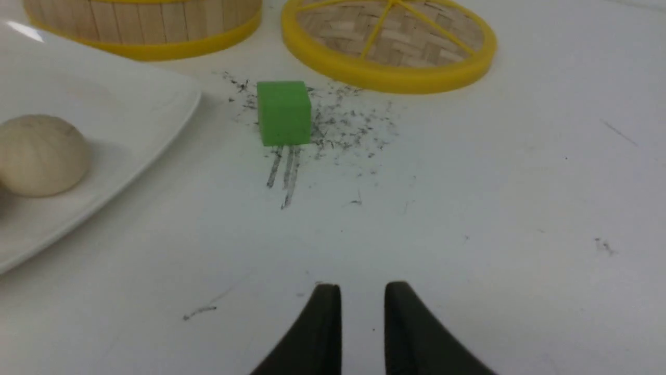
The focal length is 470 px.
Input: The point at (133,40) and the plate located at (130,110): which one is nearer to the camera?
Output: The plate located at (130,110)
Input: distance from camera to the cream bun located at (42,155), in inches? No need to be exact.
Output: 10 in
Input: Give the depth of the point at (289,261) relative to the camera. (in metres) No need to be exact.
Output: 0.27 m
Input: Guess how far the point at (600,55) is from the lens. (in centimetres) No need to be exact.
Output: 52 cm
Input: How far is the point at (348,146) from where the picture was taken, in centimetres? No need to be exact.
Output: 35 cm
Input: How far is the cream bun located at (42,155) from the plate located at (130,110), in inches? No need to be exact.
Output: 4 in
